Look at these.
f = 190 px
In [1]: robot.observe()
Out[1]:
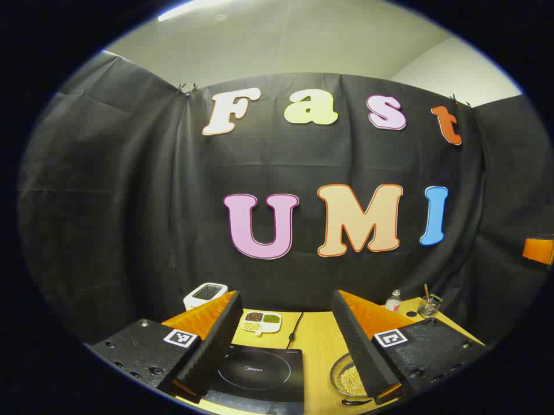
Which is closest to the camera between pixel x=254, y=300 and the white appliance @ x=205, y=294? white appliance @ x=205, y=294
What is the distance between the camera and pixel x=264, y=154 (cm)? 69.3
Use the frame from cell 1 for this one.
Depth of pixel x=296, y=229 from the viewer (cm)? 67.8
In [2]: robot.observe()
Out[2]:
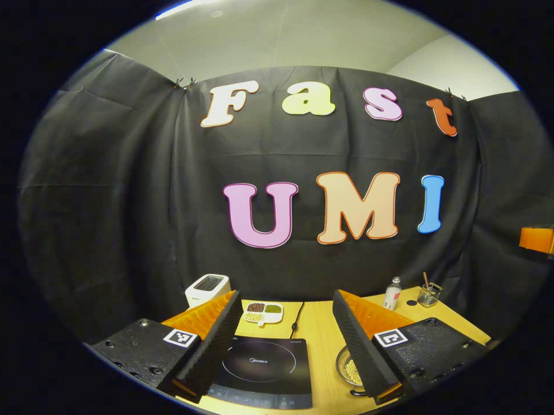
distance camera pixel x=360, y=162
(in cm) 65.5
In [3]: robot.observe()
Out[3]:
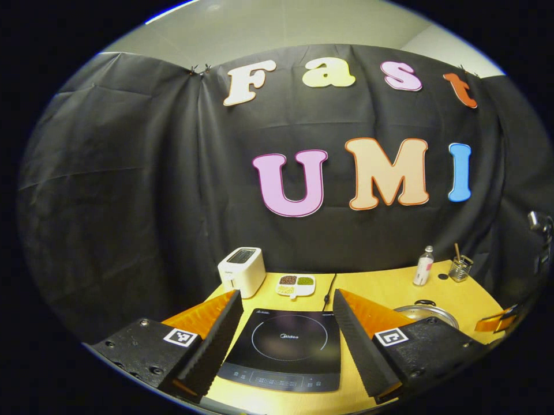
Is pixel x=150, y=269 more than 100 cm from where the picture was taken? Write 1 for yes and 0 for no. 0
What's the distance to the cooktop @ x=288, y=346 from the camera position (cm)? 32.8
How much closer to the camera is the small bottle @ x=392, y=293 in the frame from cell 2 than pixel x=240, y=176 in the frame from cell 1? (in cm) 21.1
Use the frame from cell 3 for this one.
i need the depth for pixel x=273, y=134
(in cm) 68.5
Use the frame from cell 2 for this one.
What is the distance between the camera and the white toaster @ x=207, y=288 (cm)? 58.3
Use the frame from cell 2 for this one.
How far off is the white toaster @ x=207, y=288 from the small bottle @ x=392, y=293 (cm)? 67.3
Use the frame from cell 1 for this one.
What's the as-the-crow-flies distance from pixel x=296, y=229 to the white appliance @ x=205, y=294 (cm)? 45.5
